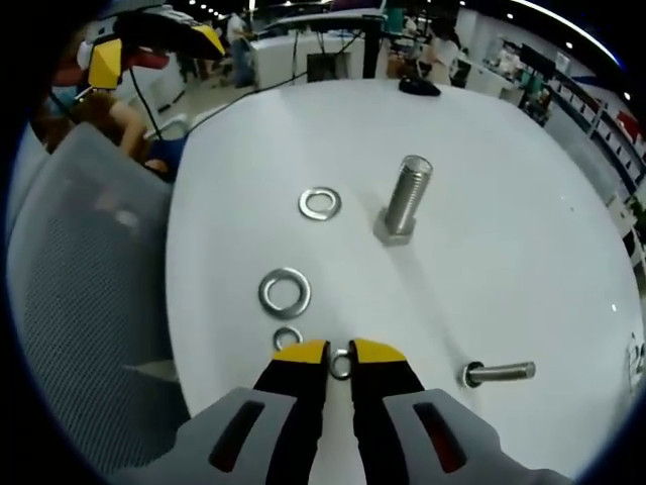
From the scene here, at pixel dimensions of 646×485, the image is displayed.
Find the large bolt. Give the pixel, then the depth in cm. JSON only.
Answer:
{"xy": [403, 198], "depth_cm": 12.4}

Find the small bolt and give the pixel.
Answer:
(500, 373)

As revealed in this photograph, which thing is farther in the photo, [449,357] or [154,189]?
[154,189]

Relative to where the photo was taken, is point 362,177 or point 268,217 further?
point 362,177

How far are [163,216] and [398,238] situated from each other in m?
0.248

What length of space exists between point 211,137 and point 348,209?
9.62 inches

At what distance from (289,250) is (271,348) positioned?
0.072 metres

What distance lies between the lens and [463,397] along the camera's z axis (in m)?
0.097

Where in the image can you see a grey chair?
(92, 263)

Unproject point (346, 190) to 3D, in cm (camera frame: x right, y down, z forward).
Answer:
(1.4, -5.0, 18.8)

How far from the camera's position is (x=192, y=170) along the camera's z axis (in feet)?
0.705

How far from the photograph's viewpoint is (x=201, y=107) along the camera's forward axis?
220.5 cm

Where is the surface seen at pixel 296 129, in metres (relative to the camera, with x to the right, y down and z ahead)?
(-0.045, -0.151, 0.247)

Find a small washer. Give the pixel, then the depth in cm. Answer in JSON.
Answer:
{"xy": [288, 338], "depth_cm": 12.5}

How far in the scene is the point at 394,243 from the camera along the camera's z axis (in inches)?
6.25

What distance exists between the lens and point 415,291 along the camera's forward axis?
139 millimetres

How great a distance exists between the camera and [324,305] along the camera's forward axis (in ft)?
0.446

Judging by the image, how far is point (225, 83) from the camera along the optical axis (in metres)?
2.715

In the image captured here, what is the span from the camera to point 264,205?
7.08 inches

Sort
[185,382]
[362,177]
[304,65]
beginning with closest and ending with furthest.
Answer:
[185,382]
[362,177]
[304,65]

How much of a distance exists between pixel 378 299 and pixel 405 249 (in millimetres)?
46
